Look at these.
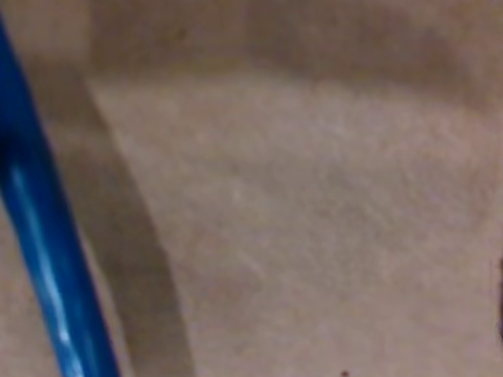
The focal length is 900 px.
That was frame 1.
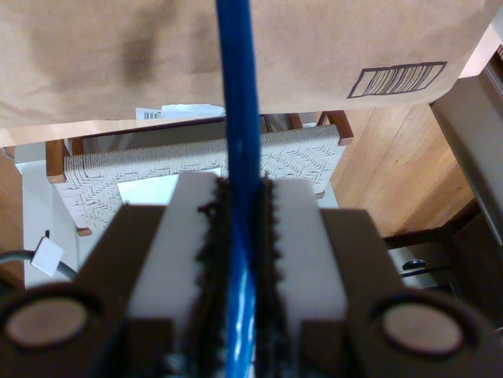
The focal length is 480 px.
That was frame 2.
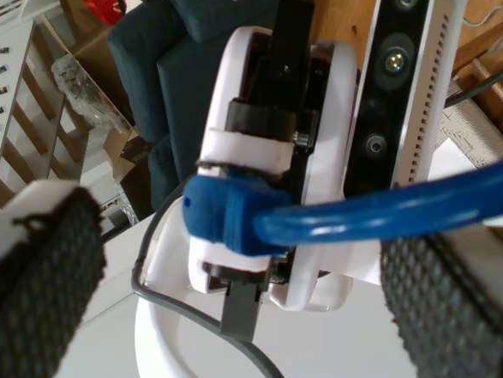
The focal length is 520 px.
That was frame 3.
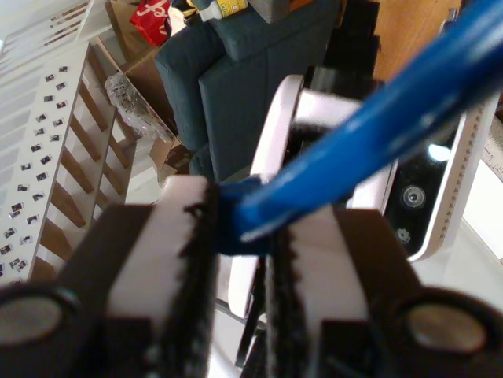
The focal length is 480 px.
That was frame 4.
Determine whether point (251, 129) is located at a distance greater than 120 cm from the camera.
Yes.

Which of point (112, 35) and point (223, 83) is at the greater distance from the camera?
Point (112, 35).

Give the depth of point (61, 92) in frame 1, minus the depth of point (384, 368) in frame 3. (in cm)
-101.0 cm.

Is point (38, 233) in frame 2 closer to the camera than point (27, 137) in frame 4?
Yes.

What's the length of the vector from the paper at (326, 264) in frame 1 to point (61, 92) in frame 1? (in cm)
About 5.0 cm.

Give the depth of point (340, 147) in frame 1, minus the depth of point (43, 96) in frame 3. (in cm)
-338.1 cm.

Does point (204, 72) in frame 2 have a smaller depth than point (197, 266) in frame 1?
No.

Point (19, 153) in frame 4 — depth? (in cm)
About 289.7 cm.

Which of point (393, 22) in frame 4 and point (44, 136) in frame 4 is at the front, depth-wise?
Point (393, 22) in frame 4.

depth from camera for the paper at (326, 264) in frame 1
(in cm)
About 14.6 cm.

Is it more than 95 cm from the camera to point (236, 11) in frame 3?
Yes.

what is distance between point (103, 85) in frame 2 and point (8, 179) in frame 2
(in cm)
About 175.9 cm.

